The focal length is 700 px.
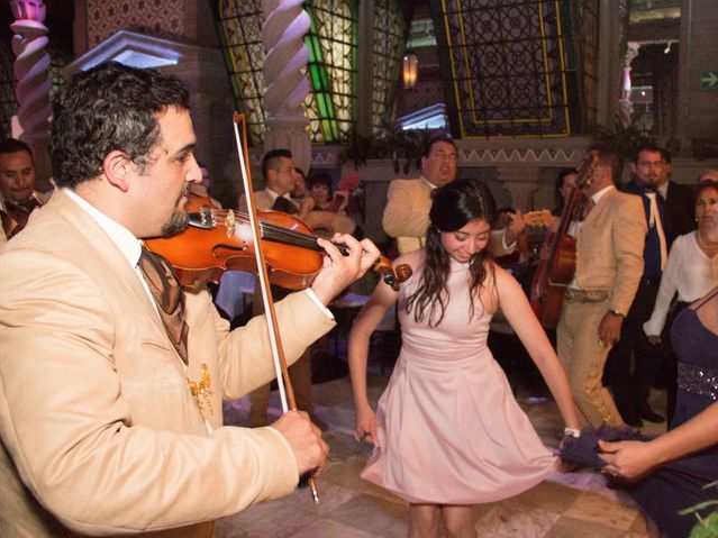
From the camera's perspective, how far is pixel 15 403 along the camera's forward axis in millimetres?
1014

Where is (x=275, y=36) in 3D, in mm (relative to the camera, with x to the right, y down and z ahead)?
(-721, -2015, 6029)

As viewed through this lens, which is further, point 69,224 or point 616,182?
point 616,182

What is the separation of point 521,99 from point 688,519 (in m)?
5.91

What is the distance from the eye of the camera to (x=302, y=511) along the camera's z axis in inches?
130

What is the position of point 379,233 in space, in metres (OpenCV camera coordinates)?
(0.23, -0.41, 8.02)

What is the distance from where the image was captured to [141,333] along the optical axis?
1.23 meters

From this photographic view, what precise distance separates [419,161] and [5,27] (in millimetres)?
8999

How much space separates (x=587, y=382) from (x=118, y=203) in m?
3.08

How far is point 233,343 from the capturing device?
1.73m

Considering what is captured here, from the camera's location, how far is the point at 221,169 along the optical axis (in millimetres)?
9232

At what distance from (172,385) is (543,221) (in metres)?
3.20

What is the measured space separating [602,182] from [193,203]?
8.62 ft

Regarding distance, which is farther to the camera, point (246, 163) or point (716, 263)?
point (716, 263)

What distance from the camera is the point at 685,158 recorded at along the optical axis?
6.38 meters

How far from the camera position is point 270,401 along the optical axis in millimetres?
4934

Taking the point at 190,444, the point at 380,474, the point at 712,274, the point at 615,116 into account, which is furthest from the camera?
the point at 615,116

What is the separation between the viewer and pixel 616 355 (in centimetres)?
453

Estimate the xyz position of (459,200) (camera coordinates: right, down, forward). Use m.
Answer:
(0.36, -0.25, 2.50)

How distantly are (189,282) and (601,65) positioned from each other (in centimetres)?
655

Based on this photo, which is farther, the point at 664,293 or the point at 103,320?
the point at 664,293

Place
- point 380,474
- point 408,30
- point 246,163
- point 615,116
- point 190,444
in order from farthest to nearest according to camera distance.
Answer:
point 408,30, point 615,116, point 380,474, point 246,163, point 190,444

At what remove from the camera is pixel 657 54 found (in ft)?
43.2
